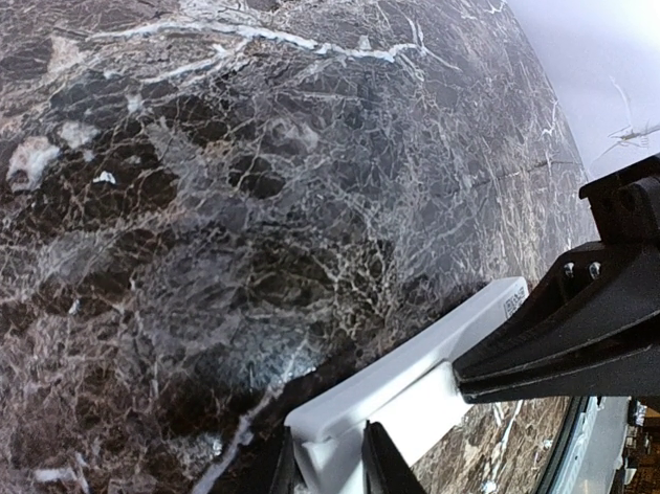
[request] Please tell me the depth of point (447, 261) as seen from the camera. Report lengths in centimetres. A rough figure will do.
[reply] It's about 17 centimetres away.
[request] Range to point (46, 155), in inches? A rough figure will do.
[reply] I'd say 3 inches.
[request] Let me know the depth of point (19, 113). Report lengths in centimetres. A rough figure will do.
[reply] 7 centimetres or so.
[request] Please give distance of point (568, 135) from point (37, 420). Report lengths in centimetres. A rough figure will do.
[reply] 60 centimetres or so.
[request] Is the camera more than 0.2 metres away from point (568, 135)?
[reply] Yep
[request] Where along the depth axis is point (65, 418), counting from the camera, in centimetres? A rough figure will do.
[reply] It's 7 centimetres away.
